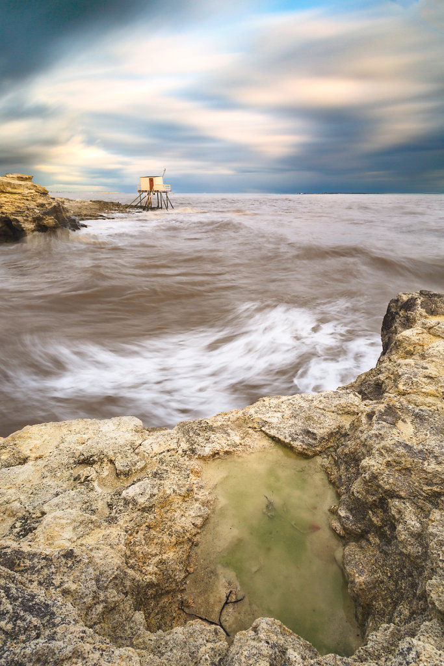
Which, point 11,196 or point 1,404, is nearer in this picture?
point 1,404

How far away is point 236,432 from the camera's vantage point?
199 centimetres

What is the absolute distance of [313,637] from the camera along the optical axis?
3.93 feet

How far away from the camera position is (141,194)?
36.8 meters

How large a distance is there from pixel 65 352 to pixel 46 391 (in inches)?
43.5

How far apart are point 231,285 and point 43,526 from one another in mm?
7700

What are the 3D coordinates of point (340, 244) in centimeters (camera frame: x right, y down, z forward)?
(427, -320, 1325)

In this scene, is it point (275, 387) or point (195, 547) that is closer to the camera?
point (195, 547)

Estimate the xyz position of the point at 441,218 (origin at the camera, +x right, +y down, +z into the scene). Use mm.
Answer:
(14125, -7398, 23656)

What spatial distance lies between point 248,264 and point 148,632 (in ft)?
33.6

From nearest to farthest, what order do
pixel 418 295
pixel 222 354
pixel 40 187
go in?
pixel 418 295 < pixel 222 354 < pixel 40 187

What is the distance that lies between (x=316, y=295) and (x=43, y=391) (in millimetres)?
5681

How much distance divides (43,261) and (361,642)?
38.6ft

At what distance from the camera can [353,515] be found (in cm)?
151

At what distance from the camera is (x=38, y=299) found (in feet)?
23.7

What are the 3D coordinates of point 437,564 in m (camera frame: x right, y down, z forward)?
(0.65, 0.70, 1.11)

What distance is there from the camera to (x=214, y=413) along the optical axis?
3650 millimetres

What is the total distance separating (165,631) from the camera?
3.99 feet

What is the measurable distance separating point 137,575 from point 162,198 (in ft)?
129

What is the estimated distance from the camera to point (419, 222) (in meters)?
21.0

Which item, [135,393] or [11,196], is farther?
[11,196]

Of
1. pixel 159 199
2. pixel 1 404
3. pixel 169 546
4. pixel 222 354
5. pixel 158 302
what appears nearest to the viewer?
pixel 169 546

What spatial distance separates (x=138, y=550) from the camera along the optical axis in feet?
4.61
